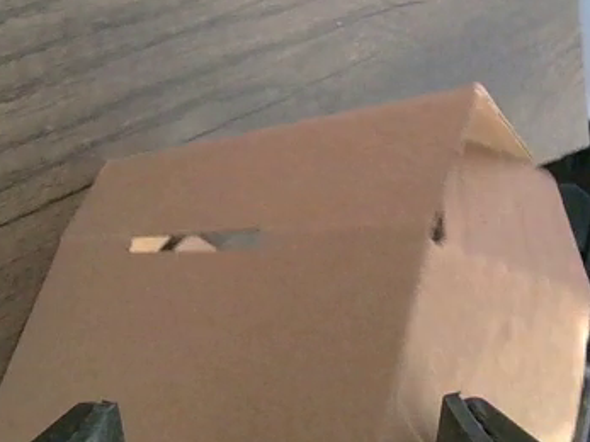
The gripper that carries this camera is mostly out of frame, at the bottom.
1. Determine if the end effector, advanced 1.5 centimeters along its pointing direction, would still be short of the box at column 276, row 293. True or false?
true
